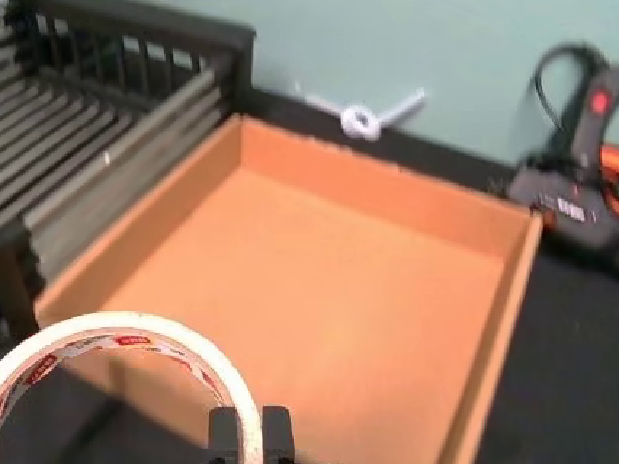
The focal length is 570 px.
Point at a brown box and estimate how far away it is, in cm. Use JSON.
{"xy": [313, 268], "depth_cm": 34.3}
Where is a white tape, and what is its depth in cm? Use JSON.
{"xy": [103, 438], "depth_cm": 26.6}
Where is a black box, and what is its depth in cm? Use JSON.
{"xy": [21, 140], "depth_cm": 43.1}
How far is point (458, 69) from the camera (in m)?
0.398
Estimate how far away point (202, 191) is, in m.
0.379
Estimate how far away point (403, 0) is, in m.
0.391
